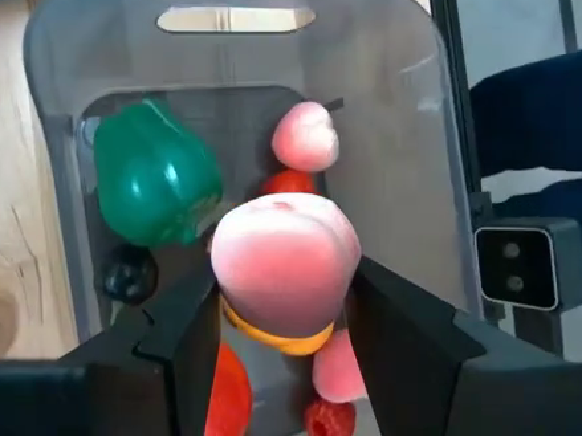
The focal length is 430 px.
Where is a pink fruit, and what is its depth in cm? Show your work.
Pixel: (305, 139)
Edge pixels: (304, 102), (304, 170)
Apparent span = 170 - 102 = 68 px
Real span: about 3.1 cm
Depth = focal length * real span / apparent span = 430 * 3.1 / 68 = 19.6 cm
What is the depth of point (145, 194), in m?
0.15
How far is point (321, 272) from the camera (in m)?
0.08
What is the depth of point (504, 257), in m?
0.23
